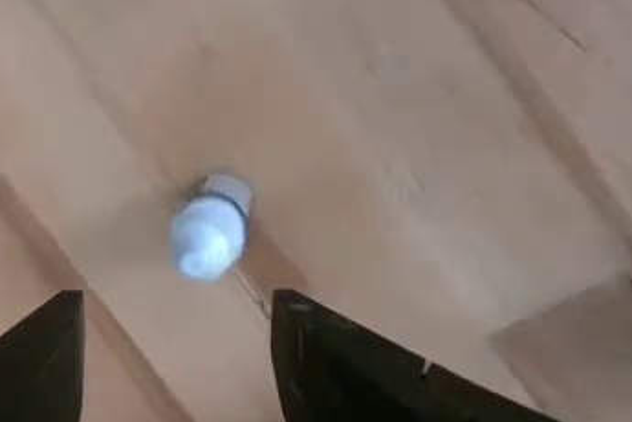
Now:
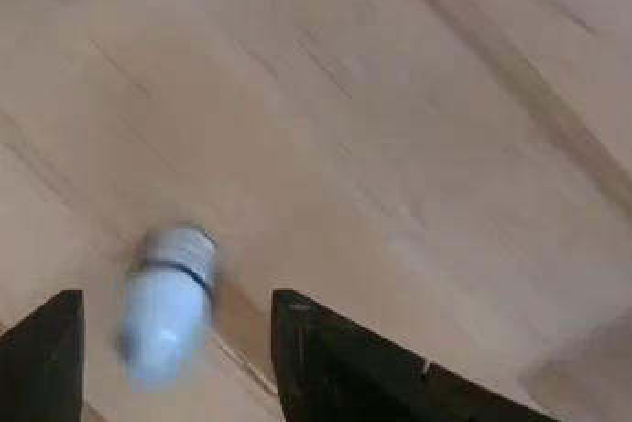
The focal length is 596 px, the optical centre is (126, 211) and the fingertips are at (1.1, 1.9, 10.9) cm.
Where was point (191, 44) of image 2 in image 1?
[257, 24]
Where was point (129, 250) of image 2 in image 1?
[177, 191]
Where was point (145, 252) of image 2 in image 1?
[191, 193]
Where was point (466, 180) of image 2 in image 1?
[463, 160]
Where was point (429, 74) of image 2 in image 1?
[446, 68]
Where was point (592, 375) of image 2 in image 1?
[554, 340]
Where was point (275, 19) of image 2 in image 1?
[329, 12]
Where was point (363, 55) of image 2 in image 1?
[395, 48]
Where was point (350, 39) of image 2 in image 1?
[387, 33]
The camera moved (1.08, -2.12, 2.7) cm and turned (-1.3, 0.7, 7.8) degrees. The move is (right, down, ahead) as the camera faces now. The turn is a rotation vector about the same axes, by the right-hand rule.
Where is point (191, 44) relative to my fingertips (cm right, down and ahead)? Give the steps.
In image 1: (257, 24)
Lens distortion: small
With the camera's turn undone = (257, 24) rotated by (1.3, -0.7, -7.8) degrees = (223, -6)
Parallax in y = -6 − 44 = -50 px
Pixels from centre = -6 − 211 = -217 px
Depth = (focal length × move down − pixels from centre × move ahead) ÷ parallax = (596 × (-2.12) − (-217) × 2.7) ÷ (-50) = (-1263.52 − (-585.9)) ÷ (-50) = -677.62 ÷ (-50) = 13.6 cm
Right of the camera = (x − centre x) × depth ÷ focal length = (191 − 126) × 13.6 ÷ 596 = 1.5 cm
Down from the camera = (y − centre y) × depth ÷ focal length = (44 − 211) × 13.6 ÷ 596 = -3.8 cm
Offset = (right, down, depth) − fingertips = (1.5, -3.8, 13.6) − (1.1, 1.9, 10.9) = (0.4, -5.7, 2.7) cm
Between the fingers? no
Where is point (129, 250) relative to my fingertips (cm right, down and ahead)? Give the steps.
In image 1: (177, 191)
Lens distortion: small
With the camera's turn undone = (177, 191) rotated by (1.3, -0.7, -7.8) degrees = (166, 171)
Parallax in y = 171 − 250 = -79 px
Pixels from centre = 171 − 211 = -40 px
Depth = (focal length × move down − pixels from centre × move ahead) ÷ parallax = (596 × (-2.12) − (-40) × 2.7) ÷ (-79) = (-1263.52 − (-108)) ÷ (-79) = -1155.52 ÷ (-79) = 14.6 cm
Right of the camera = (x − centre x) × depth ÷ focal length = (129 − 126) × 14.6 ÷ 596 = 0.1 cm
Down from the camera = (y − centre y) × depth ÷ focal length = (250 − 211) × 14.6 ÷ 596 = 1.0 cm
Offset = (right, down, depth) − fingertips = (0.1, 1.0, 14.6) − (1.1, 1.9, 10.9) = (-1.0, -0.9, 3.7) cm
Between the fingers? no
